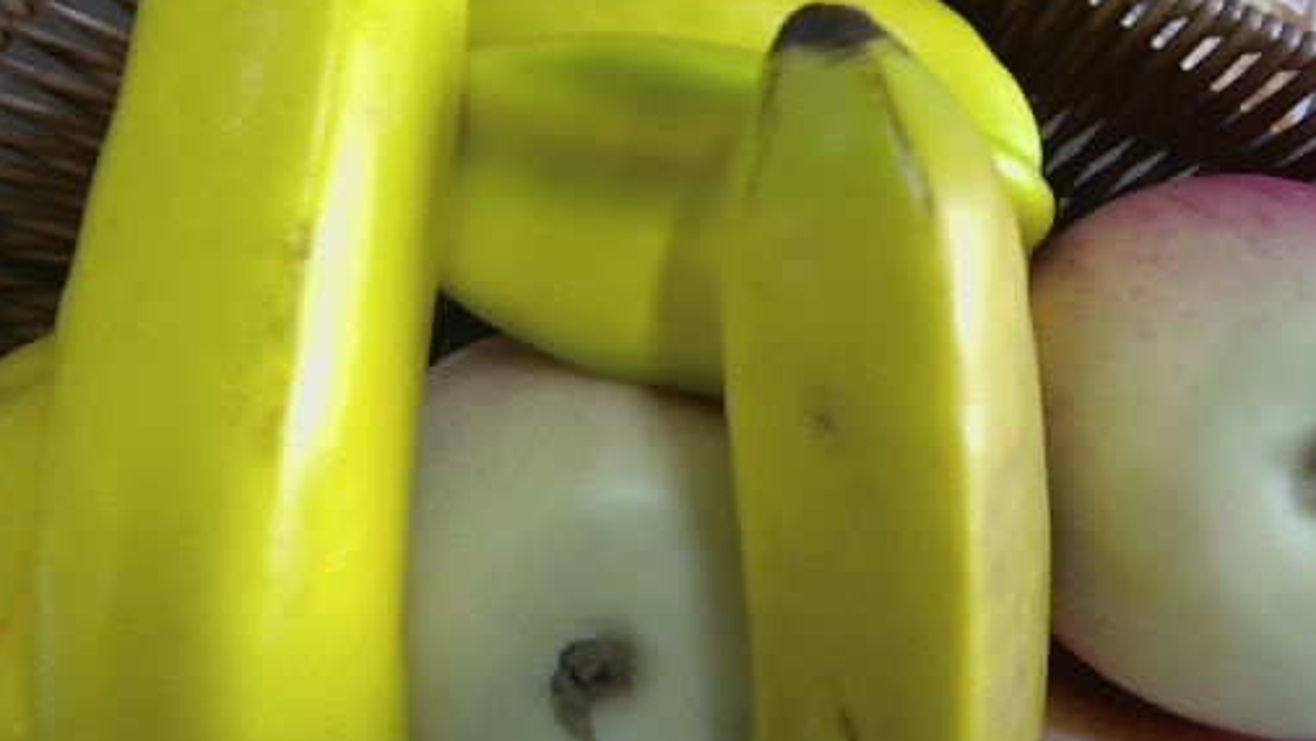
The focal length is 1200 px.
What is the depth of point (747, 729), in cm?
15.9
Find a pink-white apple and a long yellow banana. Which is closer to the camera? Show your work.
Pink-white apple: at (1252, 341), depth ≈ 15.7 cm
Long yellow banana: at (882, 401), depth ≈ 12.7 cm
Compare the depths: 12.7 < 15.7
Closer to the camera: long yellow banana
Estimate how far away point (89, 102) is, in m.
0.207
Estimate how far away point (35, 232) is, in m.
0.212
